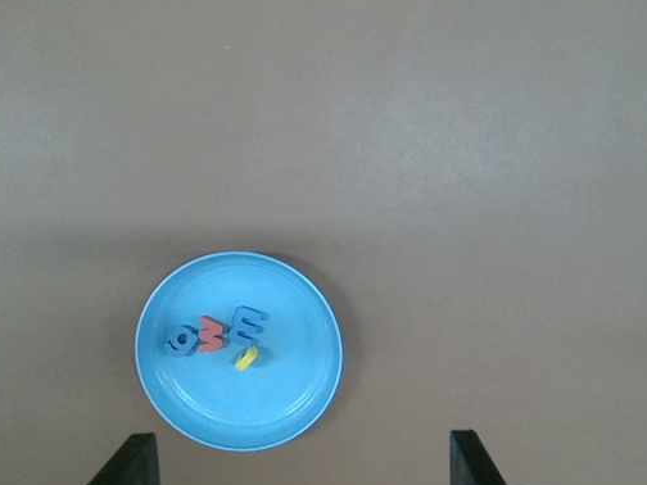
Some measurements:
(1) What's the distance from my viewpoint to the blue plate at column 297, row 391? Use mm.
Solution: 491 mm
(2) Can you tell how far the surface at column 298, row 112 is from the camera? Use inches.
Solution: 18.5 in
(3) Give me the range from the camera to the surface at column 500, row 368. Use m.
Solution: 0.485 m
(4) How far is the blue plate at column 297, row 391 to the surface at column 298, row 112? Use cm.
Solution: 27.2 cm
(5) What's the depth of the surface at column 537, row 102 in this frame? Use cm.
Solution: 45.7 cm
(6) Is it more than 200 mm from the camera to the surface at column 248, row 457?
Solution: yes
